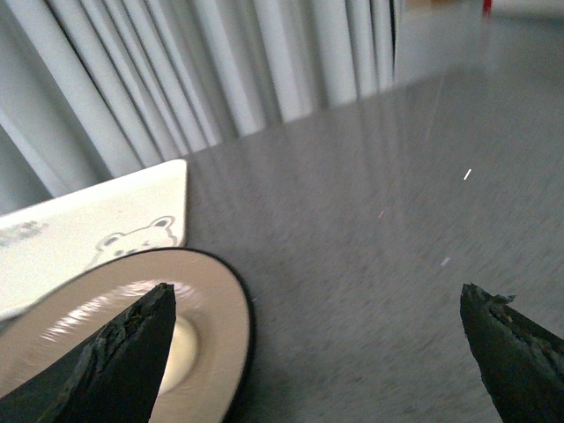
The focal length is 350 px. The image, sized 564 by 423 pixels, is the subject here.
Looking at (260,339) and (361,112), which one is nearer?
(260,339)

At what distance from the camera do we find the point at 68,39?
51.1cm

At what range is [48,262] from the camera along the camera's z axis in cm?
45.0

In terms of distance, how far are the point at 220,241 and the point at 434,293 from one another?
23.9 centimetres

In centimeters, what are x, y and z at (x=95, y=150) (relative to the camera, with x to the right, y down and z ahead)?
(-33.9, -11.9, 63.4)

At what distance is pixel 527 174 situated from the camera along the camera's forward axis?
0.391 m

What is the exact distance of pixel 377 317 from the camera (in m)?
0.277

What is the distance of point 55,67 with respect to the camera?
0.533 meters

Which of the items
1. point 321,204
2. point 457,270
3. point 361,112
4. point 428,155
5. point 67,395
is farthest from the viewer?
point 361,112

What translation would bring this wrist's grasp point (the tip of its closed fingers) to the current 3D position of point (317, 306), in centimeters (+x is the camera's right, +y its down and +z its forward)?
(2.3, 5.5, 20.0)

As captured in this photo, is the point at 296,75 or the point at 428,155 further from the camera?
the point at 296,75

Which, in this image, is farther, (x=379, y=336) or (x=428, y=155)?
(x=428, y=155)

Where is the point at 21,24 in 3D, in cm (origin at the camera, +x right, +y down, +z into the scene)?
(-37.7, -27.7, 50.4)

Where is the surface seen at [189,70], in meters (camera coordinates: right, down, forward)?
(-0.146, -0.228, 0.549)

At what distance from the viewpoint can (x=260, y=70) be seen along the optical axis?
0.607m

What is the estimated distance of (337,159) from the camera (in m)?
0.535

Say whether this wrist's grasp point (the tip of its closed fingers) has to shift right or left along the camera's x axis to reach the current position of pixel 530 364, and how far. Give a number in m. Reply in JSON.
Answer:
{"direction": "right", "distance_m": 0.045}

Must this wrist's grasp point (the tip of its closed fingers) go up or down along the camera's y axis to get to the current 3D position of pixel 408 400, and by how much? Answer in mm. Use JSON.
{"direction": "down", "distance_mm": 94}

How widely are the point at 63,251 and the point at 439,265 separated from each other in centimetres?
45.9

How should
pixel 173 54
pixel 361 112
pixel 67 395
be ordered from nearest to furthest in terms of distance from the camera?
pixel 67 395 → pixel 173 54 → pixel 361 112

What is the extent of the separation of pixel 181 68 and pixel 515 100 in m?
0.539

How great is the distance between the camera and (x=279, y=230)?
1.337ft

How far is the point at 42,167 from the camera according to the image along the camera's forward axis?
59.6cm

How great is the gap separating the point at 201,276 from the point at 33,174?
1.740ft

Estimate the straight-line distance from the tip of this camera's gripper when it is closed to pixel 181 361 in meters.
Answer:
0.167

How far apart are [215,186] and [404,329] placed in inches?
14.42

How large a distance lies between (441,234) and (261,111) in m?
0.405
